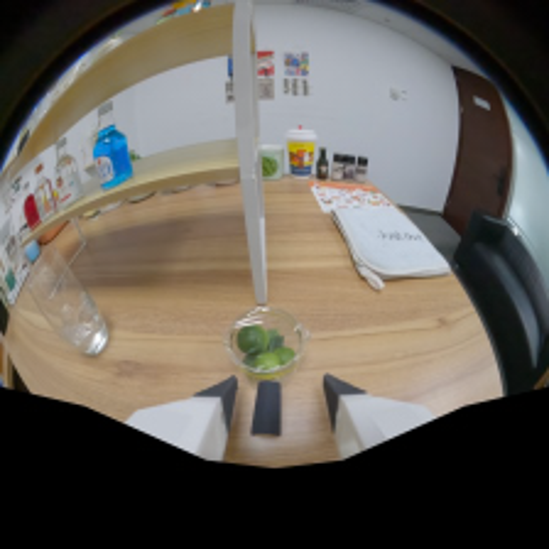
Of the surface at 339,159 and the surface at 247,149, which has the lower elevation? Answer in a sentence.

The surface at 339,159 is lower.

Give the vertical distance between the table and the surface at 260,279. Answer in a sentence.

Its height is 4.4 centimetres.

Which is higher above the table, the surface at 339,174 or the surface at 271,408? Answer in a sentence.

The surface at 271,408 is higher.

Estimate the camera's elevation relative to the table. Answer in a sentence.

The camera is at 19.9 centimetres.

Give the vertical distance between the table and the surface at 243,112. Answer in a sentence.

It's 20.1 centimetres up.

